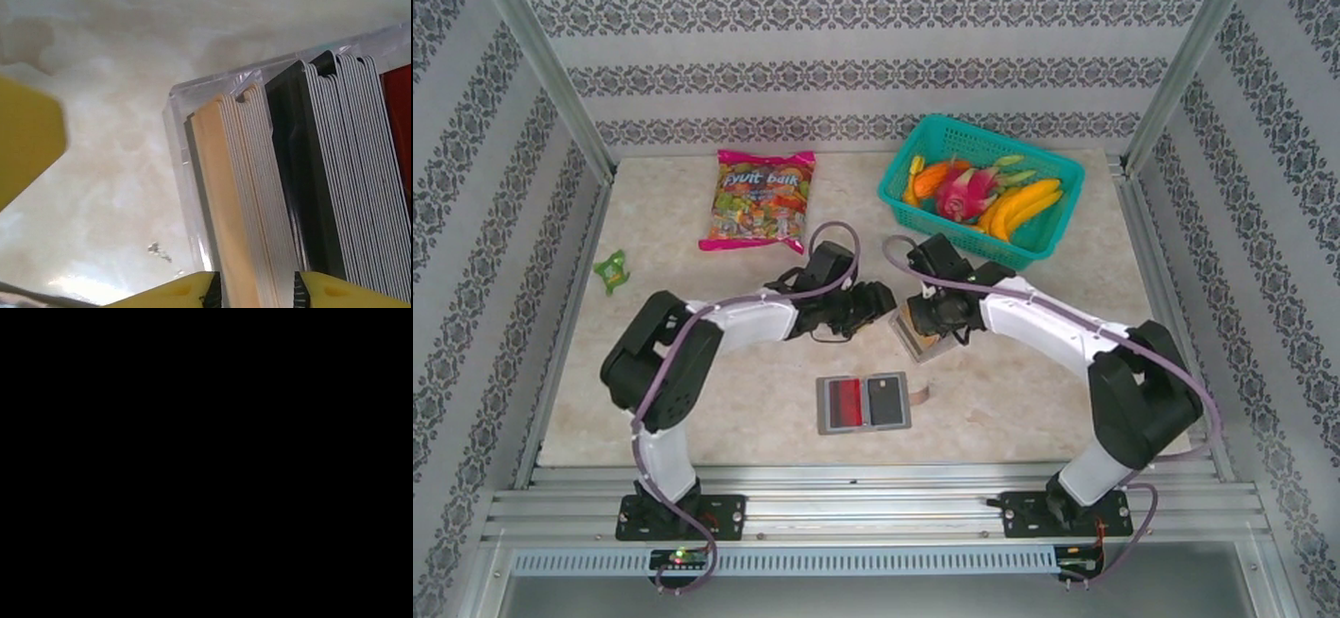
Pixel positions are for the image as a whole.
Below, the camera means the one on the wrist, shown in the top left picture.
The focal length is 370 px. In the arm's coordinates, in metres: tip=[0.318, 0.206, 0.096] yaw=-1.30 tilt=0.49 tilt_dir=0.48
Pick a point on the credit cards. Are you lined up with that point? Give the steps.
Credit cards: at (350, 193)
Spot straight below the gripper: (267, 261)
Error right in the picture ≈ 0.025 m
Error up in the picture ≈ 0.023 m
Picture right, in the arm's axes = (cos(yaw), sin(yaw)) = (cos(-1.30), sin(-1.30)) = (0.267, -0.964)
Picture up, in the arm's axes = (-sin(yaw), cos(yaw)) = (0.964, 0.267)
Move = error right × picture right + error up × picture up = 0.025 × (0.267, -0.964) + 0.023 × (0.964, 0.267) = (0.029, -0.018) m
Target = tip + move = (0.318, 0.206) + (0.029, -0.018) = (0.347, 0.188) m
Distance to move = √(0.029² + (-0.018)²) = 0.034 m
Lined up (within 0.02 m)? 0.034 ≥ 0.02, so no
